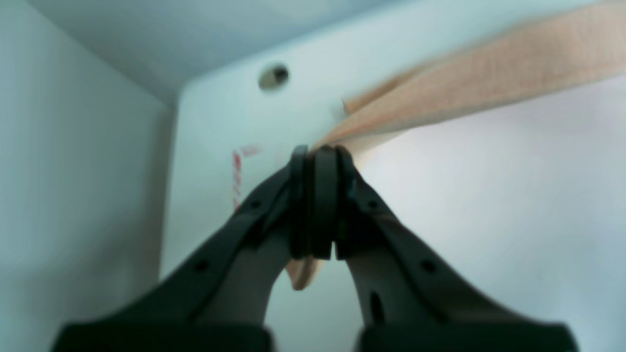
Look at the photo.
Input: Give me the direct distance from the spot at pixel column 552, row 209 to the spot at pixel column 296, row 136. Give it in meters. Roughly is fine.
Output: roughly 0.33 meters
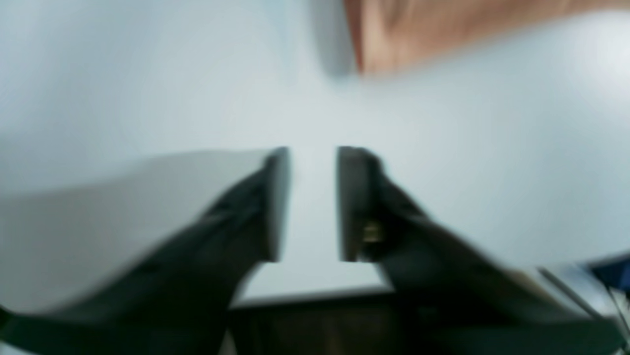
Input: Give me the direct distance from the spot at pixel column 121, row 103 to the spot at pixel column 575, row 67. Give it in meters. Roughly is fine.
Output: roughly 0.22 meters
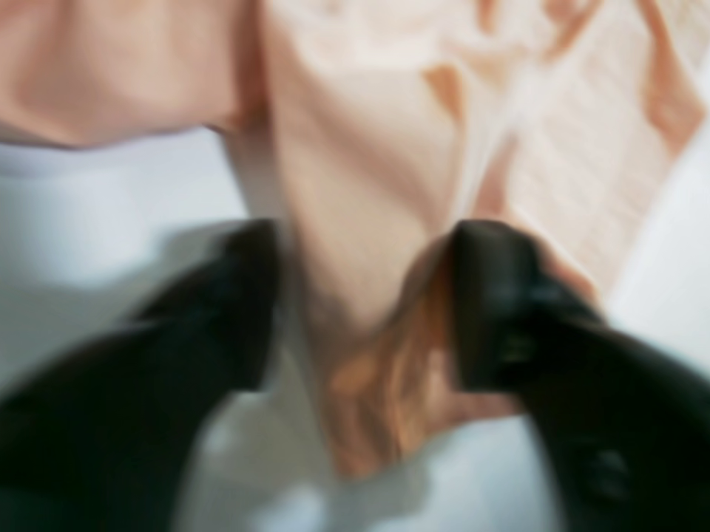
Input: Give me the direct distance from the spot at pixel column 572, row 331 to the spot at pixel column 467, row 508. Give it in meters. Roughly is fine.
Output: roughly 0.08 meters
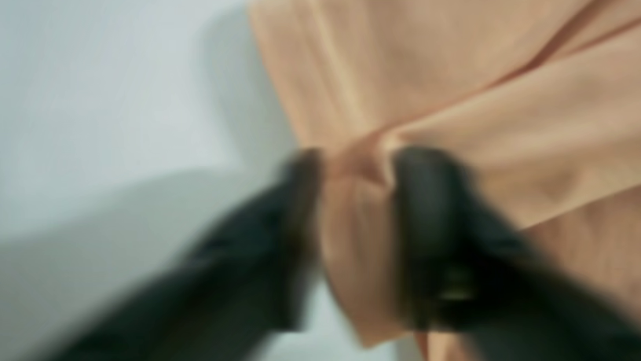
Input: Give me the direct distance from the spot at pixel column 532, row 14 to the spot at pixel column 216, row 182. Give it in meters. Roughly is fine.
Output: roughly 0.12 meters
